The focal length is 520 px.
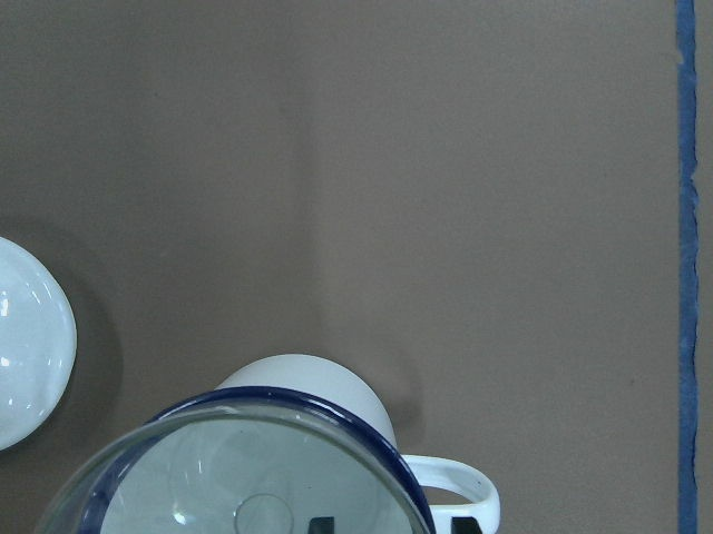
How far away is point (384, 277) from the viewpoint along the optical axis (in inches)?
9.95

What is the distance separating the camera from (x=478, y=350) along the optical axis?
0.829 feet

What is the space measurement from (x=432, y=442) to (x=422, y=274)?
8.2cm

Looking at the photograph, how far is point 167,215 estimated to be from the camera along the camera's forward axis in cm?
25.4

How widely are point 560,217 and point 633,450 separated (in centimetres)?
11.9

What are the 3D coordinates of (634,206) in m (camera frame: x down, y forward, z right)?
(-0.031, 0.251, 0.135)

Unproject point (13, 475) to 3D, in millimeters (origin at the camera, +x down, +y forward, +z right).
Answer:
(102, 255, -170)

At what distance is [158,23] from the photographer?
0.253 metres

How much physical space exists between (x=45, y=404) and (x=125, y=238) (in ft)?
0.282

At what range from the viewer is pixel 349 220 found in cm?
25.3

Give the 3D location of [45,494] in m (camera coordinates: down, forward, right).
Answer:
(0.111, 0.255, -0.154)

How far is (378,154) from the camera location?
0.252 meters

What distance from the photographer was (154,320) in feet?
0.833

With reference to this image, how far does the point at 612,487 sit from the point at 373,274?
0.157m

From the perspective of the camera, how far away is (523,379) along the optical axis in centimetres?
25.3

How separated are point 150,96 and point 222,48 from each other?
1.65 inches

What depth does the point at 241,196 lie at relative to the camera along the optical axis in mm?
253

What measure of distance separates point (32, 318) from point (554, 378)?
250 millimetres
